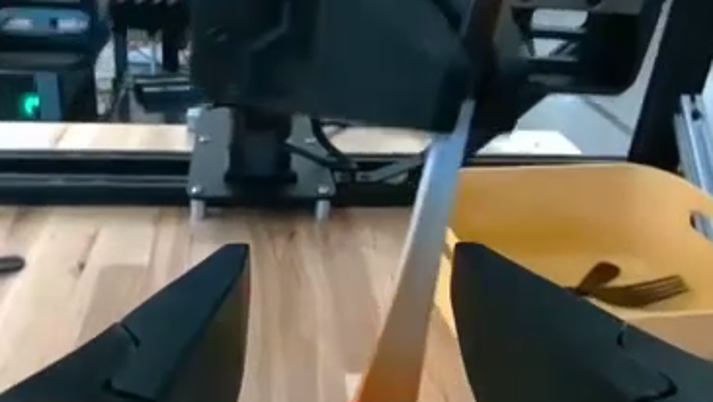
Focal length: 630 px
The camera sees the surface at (92,147) at a depth of 61 cm.
In this photo, of the surface at (209,211) and the surface at (690,324), the one closer to the camera is the surface at (690,324).
A string stretched from the surface at (659,301) to the surface at (690,324) would measure 8 cm.
Looking at the surface at (335,211) and the surface at (659,301), the one further back is the surface at (335,211).
